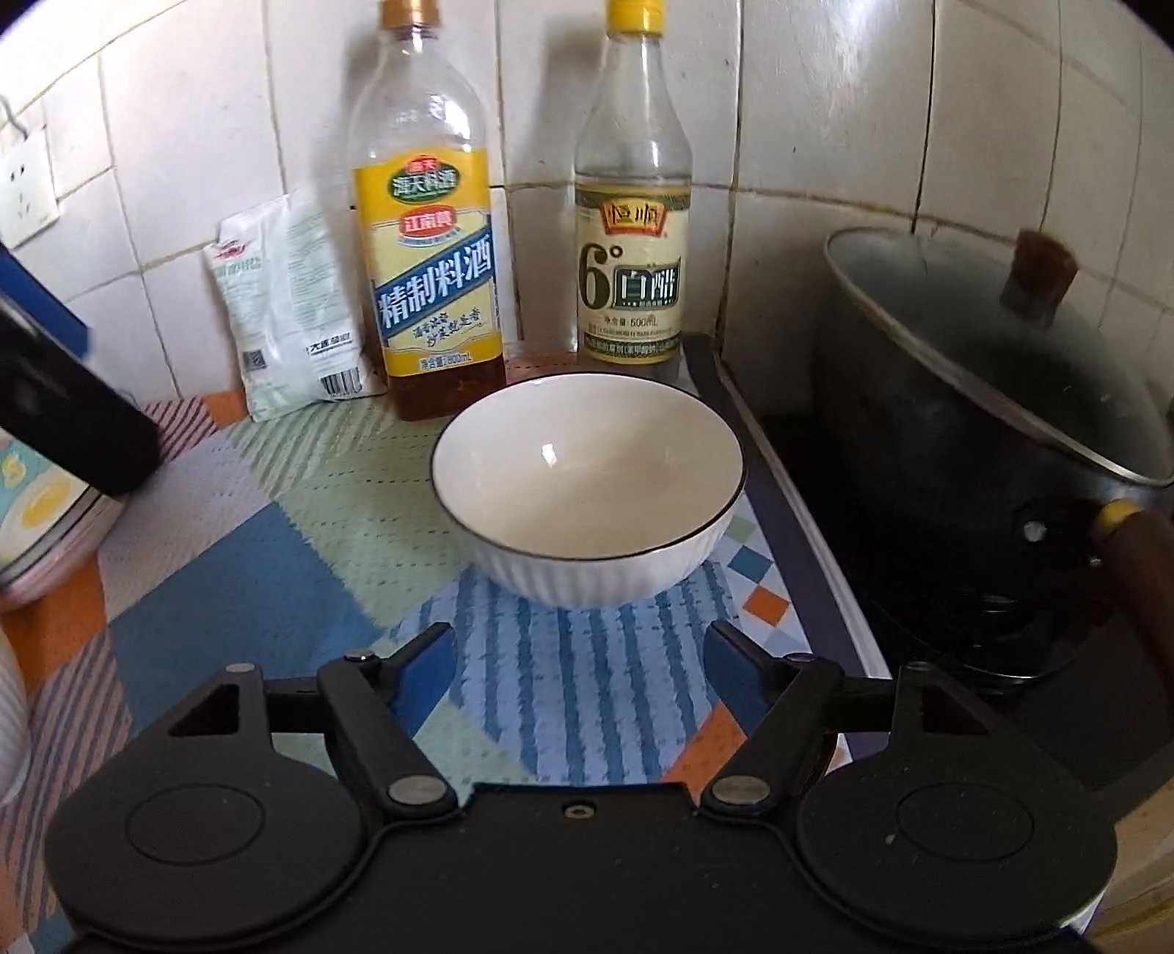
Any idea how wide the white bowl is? 0.112 metres.
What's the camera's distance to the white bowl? 0.242 metres.
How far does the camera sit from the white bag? 0.288 metres.
